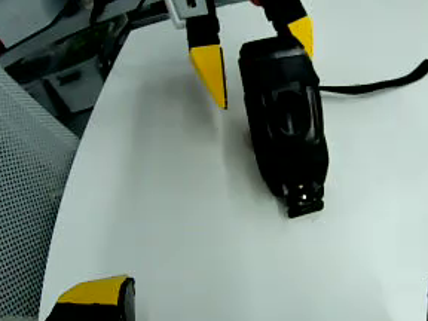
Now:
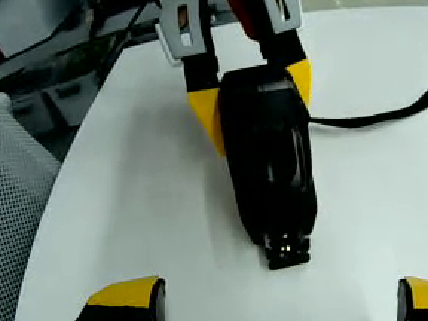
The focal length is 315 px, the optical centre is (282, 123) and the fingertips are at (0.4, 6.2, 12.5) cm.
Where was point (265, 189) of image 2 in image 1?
[281, 143]
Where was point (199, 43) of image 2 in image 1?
[203, 6]
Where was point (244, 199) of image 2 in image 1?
[262, 153]
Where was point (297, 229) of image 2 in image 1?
[312, 180]
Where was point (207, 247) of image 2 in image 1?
[226, 202]
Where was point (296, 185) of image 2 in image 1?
[310, 139]
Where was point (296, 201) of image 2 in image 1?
[310, 154]
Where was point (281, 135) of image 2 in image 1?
[297, 94]
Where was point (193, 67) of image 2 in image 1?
[196, 27]
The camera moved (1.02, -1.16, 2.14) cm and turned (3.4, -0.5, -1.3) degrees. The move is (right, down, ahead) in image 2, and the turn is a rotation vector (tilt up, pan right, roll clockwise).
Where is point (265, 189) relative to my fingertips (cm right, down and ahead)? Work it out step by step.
Match in image 1: (281, 143)
Lens distortion: small
With the camera's turn undone = (281, 143) rotated by (-3.4, 0.5, 1.3) degrees = (283, 162)
Parallax in y = 162 - 189 = -27 px
Pixels from centre = 162 - 123 = 39 px
Depth = (focal length * move down - pixels from centre * move ahead) / parallax = (315 * (-1.16) - 39 * 2.14) / (-27) = (-365.4 - 83.46) / (-27) = -448.86 / (-27) = 16.6 cm
Right of the camera = (x - centre x) * depth / focal length = (265 - 282) * 16.6 / 315 = -0.9 cm
Down from the camera = (y - centre y) * depth / focal length = (189 - 123) * 16.6 / 315 = 3.5 cm
Offset = (right, down, depth) - fingertips = (-0.9, 3.5, 16.6) - (0.4, 6.2, 12.5) = (-1.3, -2.7, 4.1) cm
Between the fingers? no
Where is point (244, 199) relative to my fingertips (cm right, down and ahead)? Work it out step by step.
Match in image 1: (262, 153)
Lens distortion: too large to triangulate
Estimated depth ~ 17.0 cm
Right of the camera = (x - centre x) * depth / focal length = (244 - 282) * 17.0 / 315 = -2.1 cm
Down from the camera = (y - centre y) * depth / focal length = (199 - 123) * 17.0 / 315 = 4.1 cm
Offset = (right, down, depth) - fingertips = (-2.1, 4.1, 17.0) - (0.4, 6.2, 12.5) = (-2.5, -2.1, 4.5) cm
Between the fingers? no
